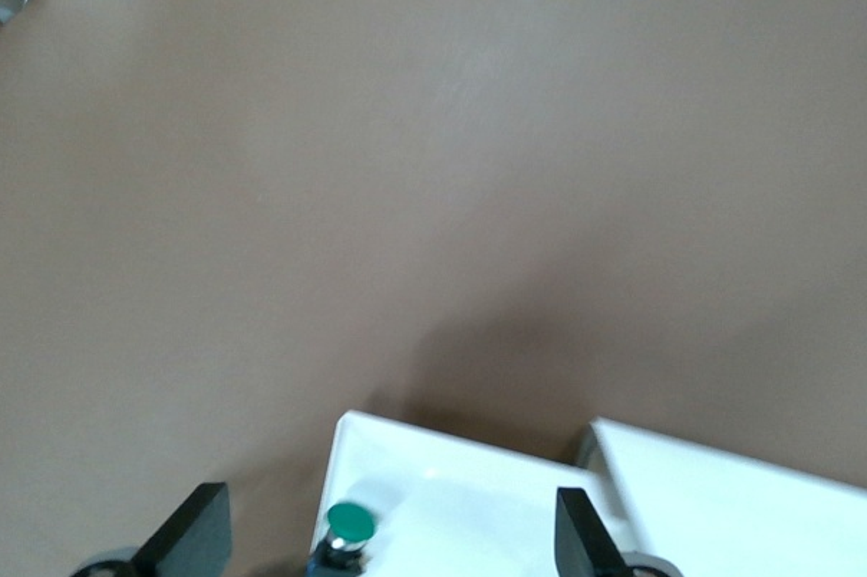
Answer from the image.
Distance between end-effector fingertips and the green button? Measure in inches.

~10.2 in

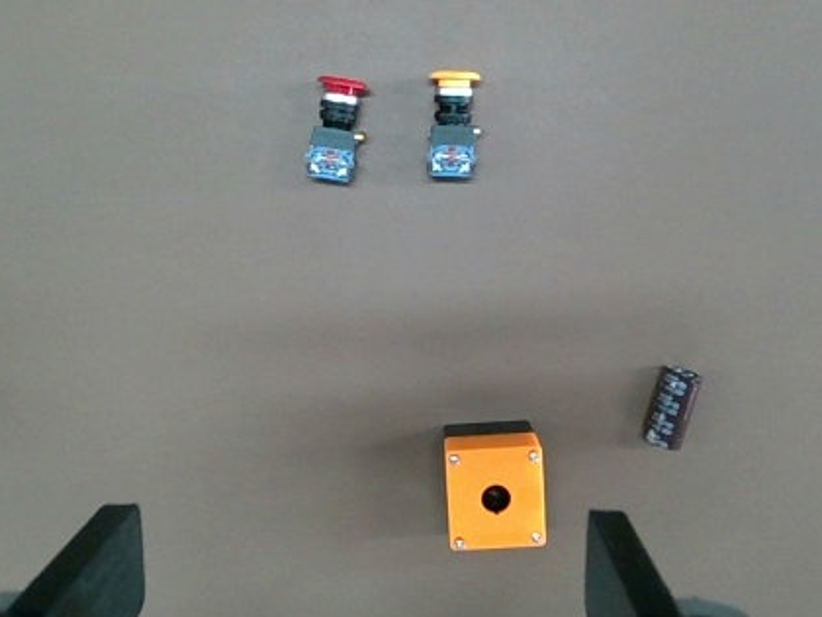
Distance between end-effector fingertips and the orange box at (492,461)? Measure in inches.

~16.4 in

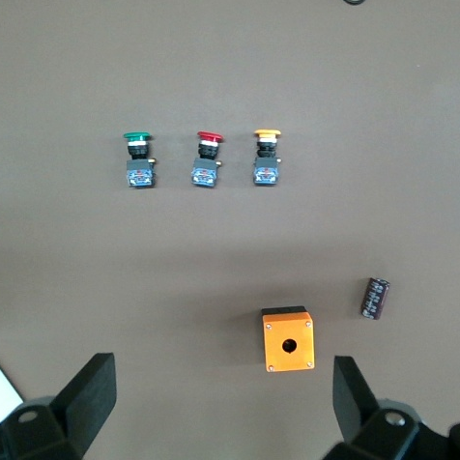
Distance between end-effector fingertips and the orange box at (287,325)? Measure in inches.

~15.8 in

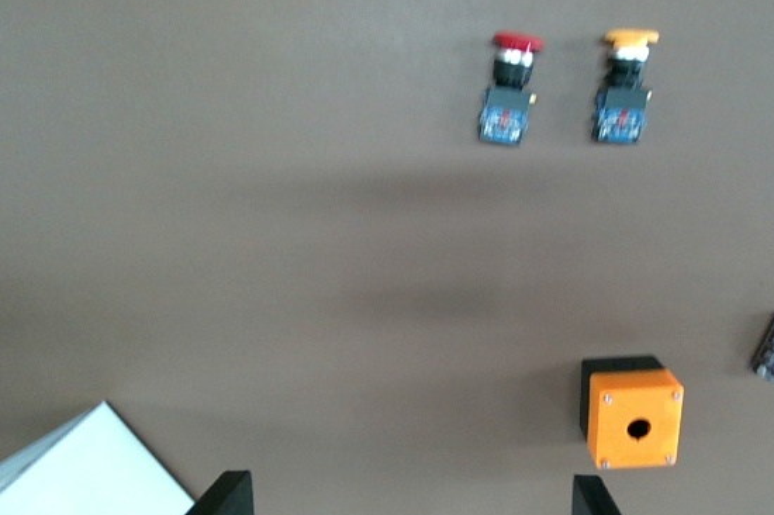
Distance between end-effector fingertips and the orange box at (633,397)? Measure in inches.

~13.5 in

